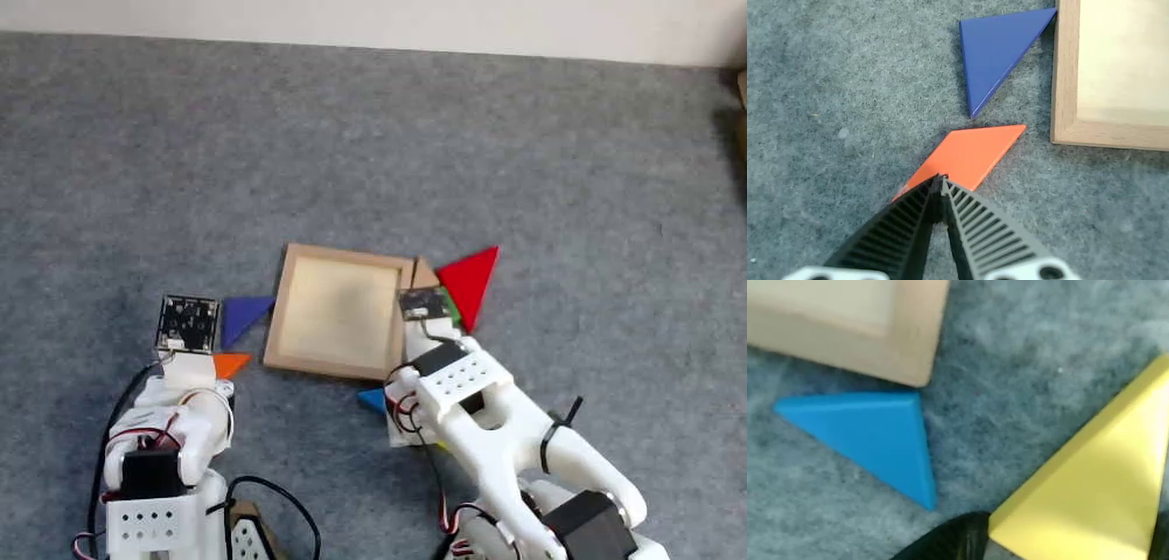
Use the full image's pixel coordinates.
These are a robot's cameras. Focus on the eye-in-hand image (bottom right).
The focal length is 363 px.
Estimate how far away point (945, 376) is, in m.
0.090
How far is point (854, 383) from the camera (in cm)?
9.1
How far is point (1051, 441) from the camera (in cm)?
10.0
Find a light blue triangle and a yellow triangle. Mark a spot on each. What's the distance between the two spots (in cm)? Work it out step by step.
Light blue triangle: at (873, 429), depth ≈ 8.9 cm
Yellow triangle: at (1094, 499), depth ≈ 9.9 cm
Offset in the image plane ≈ 6.0 cm
Depth offset = 9.9 - 8.9 = 1.0 cm
Straight-line distance = √(offset in the image plane² + depth offset²) = √(6.0² + 1.0²) = 6.1 cm
